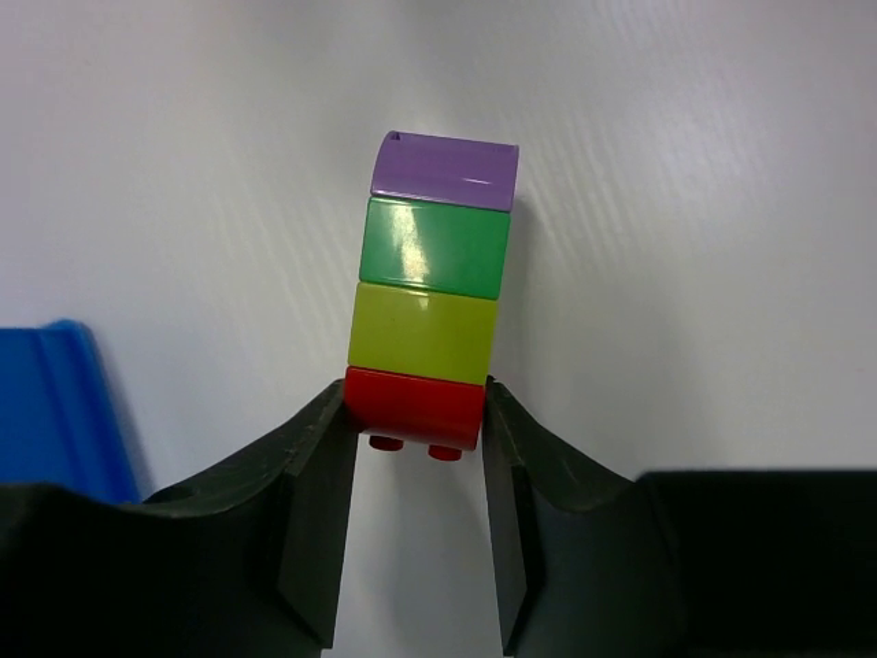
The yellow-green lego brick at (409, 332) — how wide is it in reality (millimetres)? 19 millimetres.
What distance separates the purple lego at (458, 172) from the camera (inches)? 4.8 inches.
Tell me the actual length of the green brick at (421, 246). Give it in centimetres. 3.2 centimetres.
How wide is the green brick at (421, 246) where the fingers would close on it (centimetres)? 1.9 centimetres.
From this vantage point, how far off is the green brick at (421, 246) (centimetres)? 12.1 centimetres.
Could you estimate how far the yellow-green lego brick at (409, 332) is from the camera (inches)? 4.8 inches.
